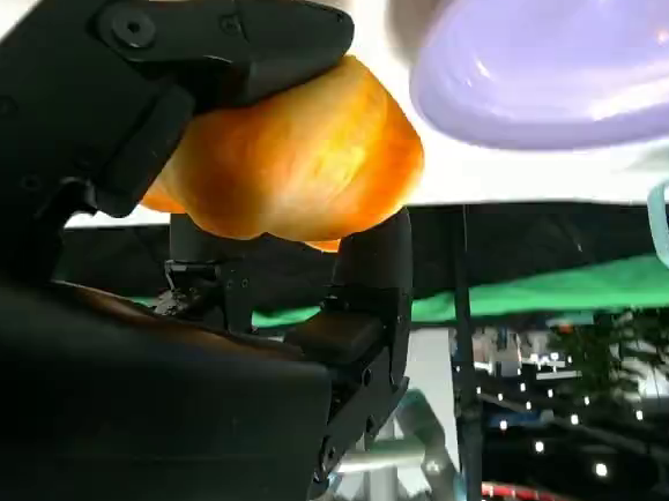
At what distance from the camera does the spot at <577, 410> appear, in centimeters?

442.5 cm

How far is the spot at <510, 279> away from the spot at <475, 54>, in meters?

0.643 m

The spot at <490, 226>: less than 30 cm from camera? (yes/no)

No

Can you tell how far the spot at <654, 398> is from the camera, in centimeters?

395.6 cm

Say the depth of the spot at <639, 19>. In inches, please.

7.4 in

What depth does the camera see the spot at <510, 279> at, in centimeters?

77.4 cm

